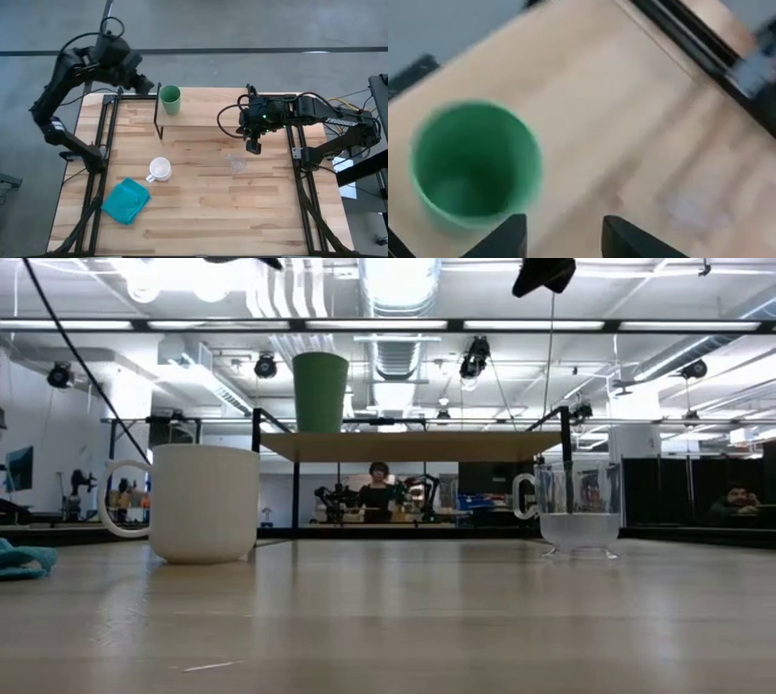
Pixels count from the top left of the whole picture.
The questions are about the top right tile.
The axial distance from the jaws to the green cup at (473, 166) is 0.227 m.
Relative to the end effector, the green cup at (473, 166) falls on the left.
